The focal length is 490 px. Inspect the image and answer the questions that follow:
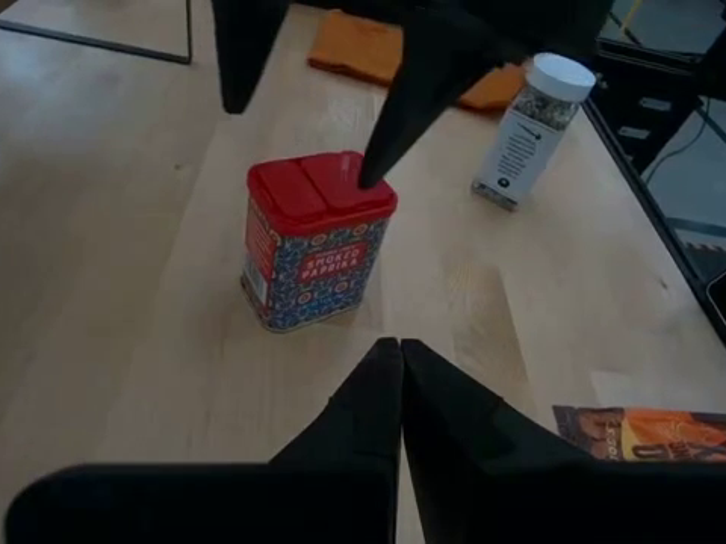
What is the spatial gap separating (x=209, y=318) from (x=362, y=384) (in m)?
0.20

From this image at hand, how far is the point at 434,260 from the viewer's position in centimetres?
33.6

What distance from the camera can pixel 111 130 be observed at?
14.01 inches

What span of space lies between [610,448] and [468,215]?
188 mm

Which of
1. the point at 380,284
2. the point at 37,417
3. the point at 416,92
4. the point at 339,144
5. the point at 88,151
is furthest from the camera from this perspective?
the point at 339,144

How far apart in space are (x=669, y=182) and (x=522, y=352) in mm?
2325

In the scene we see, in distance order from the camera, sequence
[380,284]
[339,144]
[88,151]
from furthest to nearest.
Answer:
1. [339,144]
2. [88,151]
3. [380,284]

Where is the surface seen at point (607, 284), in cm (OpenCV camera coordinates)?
(17.8, 0.9, 35.9)

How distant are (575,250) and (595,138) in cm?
20.1

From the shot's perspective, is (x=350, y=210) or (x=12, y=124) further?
(x=12, y=124)

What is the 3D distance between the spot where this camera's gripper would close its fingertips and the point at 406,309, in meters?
0.19

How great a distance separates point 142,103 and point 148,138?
4.8cm

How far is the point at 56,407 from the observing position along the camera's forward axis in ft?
0.71

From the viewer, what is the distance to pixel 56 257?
0.27 metres

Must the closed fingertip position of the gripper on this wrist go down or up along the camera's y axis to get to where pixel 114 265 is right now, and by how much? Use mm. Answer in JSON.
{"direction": "up", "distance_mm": 24}

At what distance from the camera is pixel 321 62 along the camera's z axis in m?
0.49

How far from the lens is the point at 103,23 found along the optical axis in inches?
18.04

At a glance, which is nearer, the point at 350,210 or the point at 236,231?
the point at 350,210

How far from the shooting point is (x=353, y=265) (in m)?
0.26

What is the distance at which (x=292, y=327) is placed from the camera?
0.885ft

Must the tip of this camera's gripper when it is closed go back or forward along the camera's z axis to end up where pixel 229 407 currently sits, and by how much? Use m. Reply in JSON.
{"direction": "forward", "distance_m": 0.124}

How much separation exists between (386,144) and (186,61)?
333mm

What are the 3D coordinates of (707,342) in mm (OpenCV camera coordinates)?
(239, 49, 341)

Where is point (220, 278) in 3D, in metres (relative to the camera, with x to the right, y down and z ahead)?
(-0.084, 0.004, 0.285)

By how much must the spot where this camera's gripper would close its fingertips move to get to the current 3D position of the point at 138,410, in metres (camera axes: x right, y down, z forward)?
(-0.112, 0.044, 0.114)

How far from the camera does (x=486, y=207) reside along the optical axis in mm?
391

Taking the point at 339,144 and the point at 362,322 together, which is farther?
the point at 339,144
